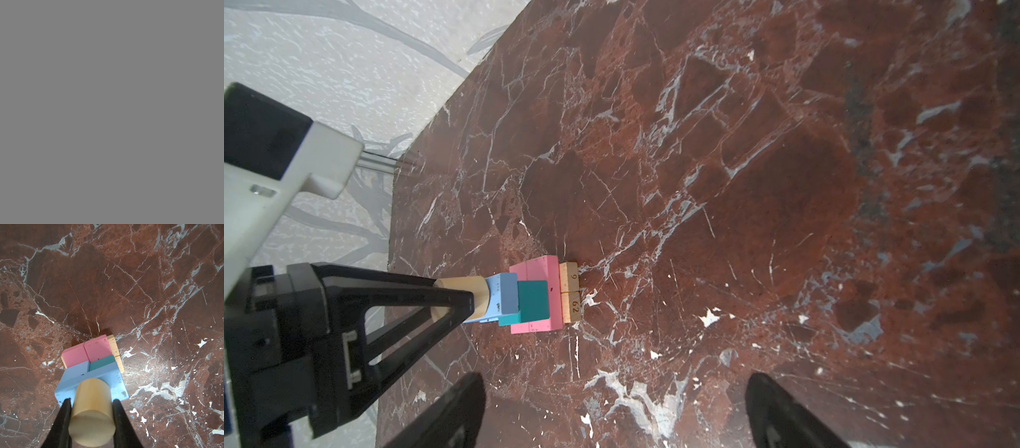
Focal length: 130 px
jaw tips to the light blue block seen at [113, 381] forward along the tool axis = 0.02 meters.
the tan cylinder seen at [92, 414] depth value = 0.08 meters.
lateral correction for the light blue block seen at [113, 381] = Right.
